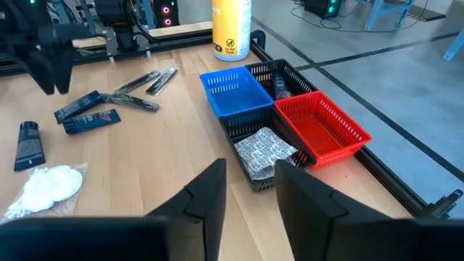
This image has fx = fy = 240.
* **the black bin @ (242, 124) from gripper fingertips (metres):** 0.355
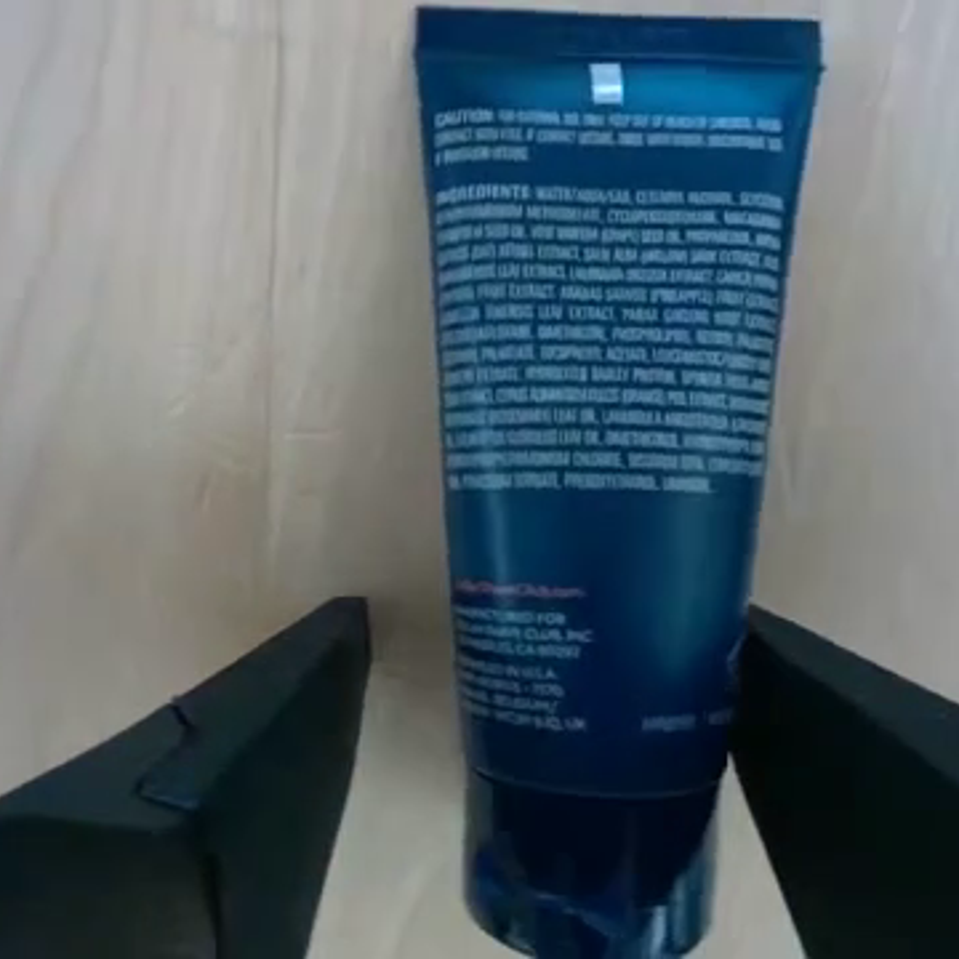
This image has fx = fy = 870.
* **the small navy tube @ (614, 123) from gripper fingertips (metres):** 0.061
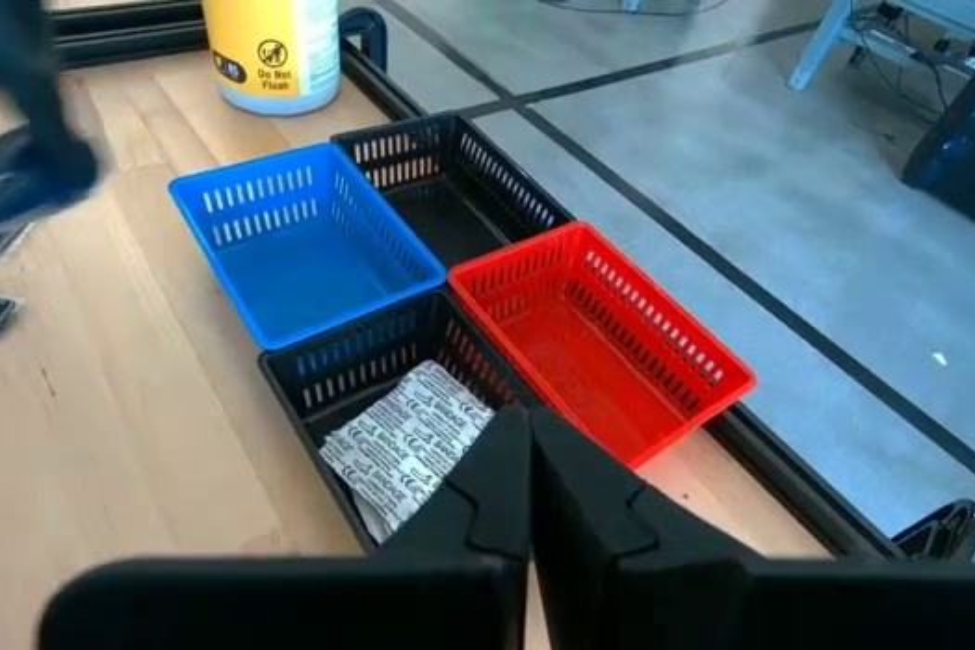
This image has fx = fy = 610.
* **the blue bin @ (316, 253) from gripper fingertips (metres):** 0.344
